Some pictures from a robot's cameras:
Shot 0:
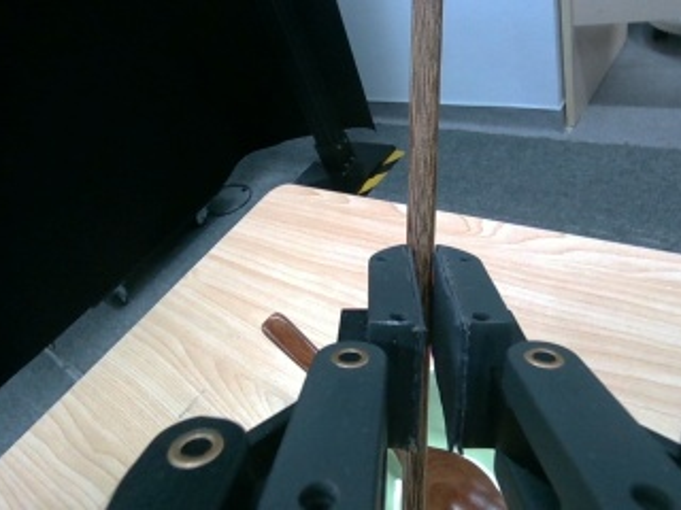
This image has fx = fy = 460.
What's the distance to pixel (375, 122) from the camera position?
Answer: around 6.1 ft
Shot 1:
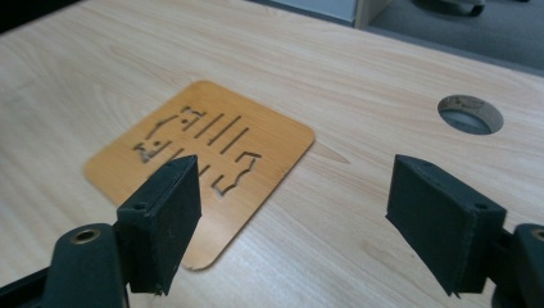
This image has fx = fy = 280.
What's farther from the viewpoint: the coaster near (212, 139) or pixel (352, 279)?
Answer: the coaster near (212, 139)
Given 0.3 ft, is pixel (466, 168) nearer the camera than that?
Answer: nope
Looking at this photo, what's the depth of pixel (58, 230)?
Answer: around 0.6 ft
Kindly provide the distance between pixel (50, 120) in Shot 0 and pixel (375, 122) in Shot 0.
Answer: around 3.6 ft
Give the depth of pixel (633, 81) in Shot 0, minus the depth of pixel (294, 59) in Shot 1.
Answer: 3.8 ft
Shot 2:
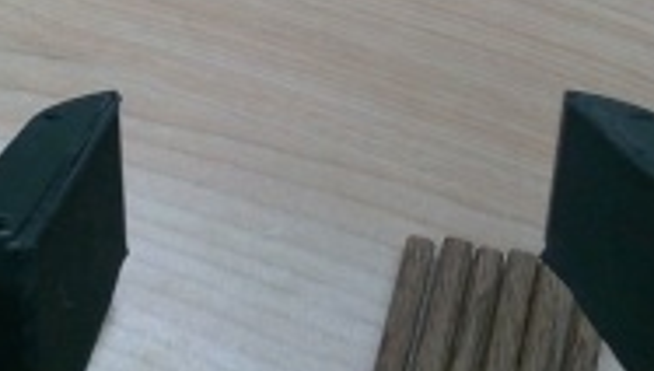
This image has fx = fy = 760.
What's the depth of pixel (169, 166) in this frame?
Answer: around 0.7 ft
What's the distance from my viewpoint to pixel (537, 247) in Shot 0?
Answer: around 1.3 ft
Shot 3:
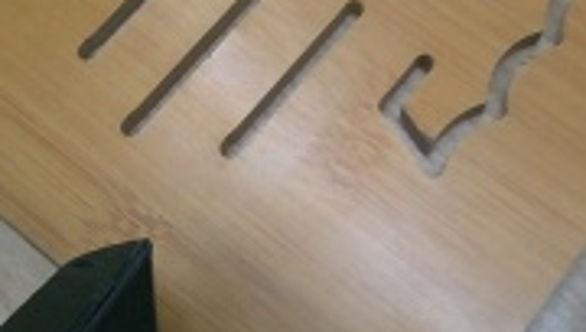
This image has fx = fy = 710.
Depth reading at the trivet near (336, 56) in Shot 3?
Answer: around 0.4 ft
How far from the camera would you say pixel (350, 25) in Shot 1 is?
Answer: around 4.6 ft
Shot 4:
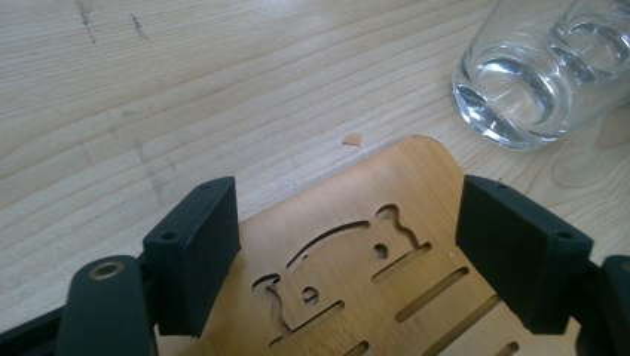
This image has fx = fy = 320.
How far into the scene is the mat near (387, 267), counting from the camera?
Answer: around 0.4 ft
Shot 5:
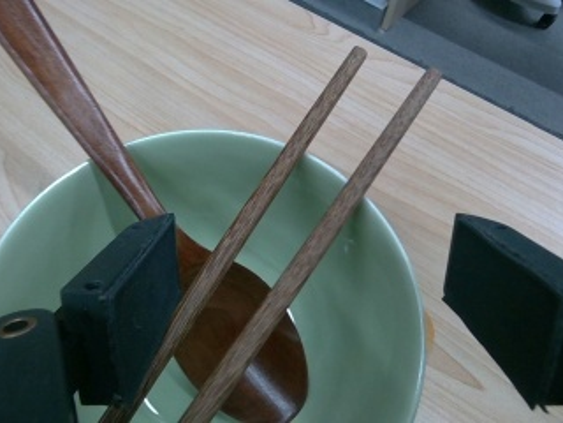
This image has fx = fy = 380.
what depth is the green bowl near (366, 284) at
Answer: around 0.4 ft
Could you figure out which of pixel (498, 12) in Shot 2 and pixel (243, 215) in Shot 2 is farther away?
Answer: pixel (498, 12) in Shot 2
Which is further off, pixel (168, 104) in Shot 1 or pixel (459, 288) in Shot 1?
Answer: pixel (168, 104) in Shot 1
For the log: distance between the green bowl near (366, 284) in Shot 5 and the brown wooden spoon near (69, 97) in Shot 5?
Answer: around 0.4 ft
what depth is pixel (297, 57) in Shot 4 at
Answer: around 0.5 ft
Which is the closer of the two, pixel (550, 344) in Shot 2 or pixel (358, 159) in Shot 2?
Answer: pixel (550, 344) in Shot 2
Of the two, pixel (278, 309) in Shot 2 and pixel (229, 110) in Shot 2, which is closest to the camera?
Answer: pixel (278, 309) in Shot 2
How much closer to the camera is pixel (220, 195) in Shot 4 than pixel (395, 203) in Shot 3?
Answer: 0.1 ft
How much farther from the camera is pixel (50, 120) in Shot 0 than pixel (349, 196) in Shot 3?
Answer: 3.7 ft
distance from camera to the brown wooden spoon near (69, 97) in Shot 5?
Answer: around 0.4 ft
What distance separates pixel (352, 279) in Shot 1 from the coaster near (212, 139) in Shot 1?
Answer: around 0.5 ft
